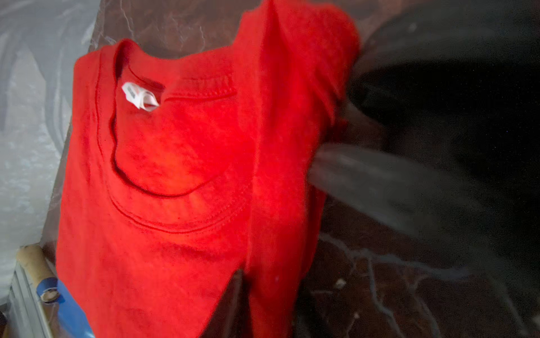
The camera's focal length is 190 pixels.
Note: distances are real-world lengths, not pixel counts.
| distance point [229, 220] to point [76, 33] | 36 cm. |
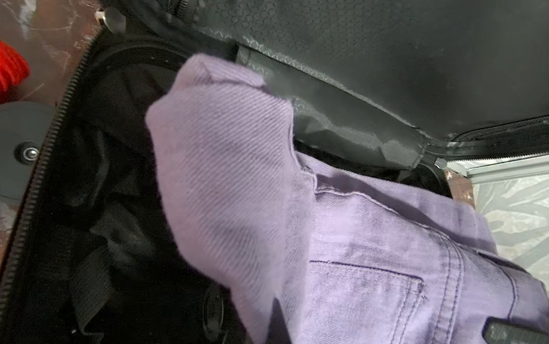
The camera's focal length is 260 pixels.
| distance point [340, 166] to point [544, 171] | 61 cm. |
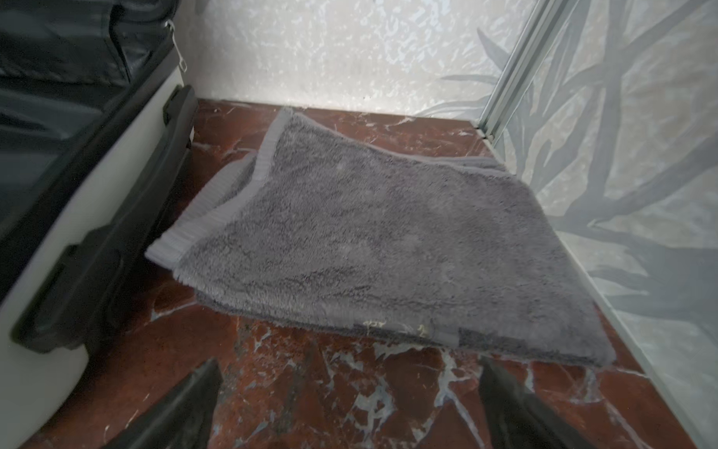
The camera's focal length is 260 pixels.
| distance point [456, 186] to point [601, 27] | 26 cm. |
